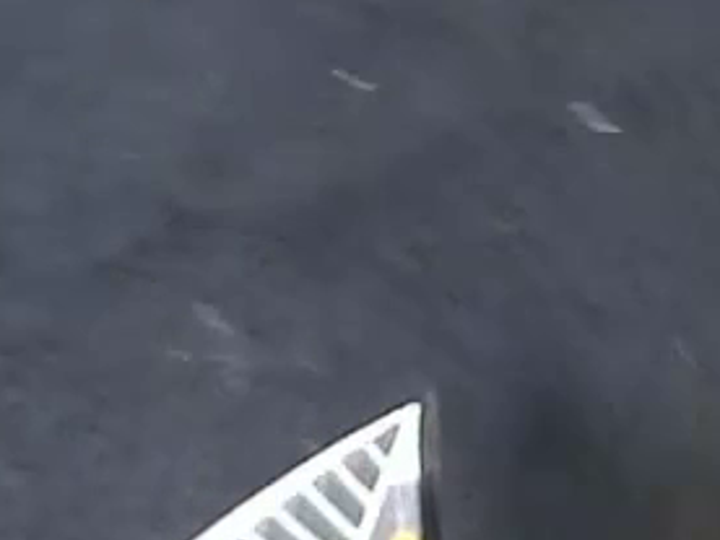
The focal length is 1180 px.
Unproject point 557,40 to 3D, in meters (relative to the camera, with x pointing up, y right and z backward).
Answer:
(0.026, 0.022, -0.130)

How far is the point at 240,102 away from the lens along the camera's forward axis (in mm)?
136

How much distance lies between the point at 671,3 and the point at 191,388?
70 millimetres

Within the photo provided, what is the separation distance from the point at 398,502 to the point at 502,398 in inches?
1.14

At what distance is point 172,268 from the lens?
0.457 feet

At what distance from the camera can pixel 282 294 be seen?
5.44 inches

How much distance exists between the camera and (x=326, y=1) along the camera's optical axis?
0.437ft

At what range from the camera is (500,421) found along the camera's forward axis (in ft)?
0.449

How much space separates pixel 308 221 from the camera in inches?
5.38

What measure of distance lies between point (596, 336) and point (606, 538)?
0.080 ft

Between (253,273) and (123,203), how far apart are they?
1.7 centimetres

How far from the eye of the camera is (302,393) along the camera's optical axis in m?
0.139

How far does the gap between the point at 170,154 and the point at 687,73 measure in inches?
2.33

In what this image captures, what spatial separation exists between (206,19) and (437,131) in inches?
1.13

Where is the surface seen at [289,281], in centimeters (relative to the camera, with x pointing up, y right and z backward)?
(-0.1, -0.8, -13.8)

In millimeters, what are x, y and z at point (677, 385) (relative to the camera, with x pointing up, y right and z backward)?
(-13, 37, -134)

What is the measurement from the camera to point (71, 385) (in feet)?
0.469

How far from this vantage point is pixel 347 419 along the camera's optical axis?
0.457 ft
